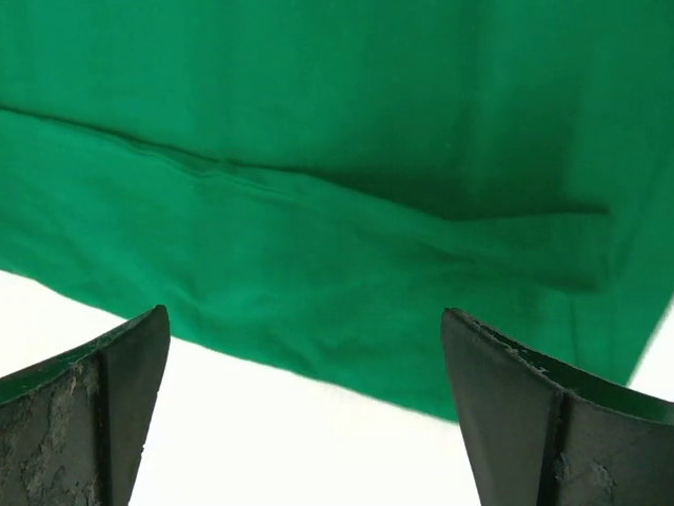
> Of the surface at (x=192, y=322) and the surface at (x=648, y=331), which is a longer way from the camera?
The surface at (x=192, y=322).
> Of the surface at (x=625, y=219) and the surface at (x=340, y=228), which is a longer way from the camera?
The surface at (x=340, y=228).
> Of the surface at (x=74, y=152) and the surface at (x=489, y=84), which is a longer way from the camera?
The surface at (x=74, y=152).
> What's the depth to the surface at (x=481, y=245)?
Depth: 18.1 centimeters.
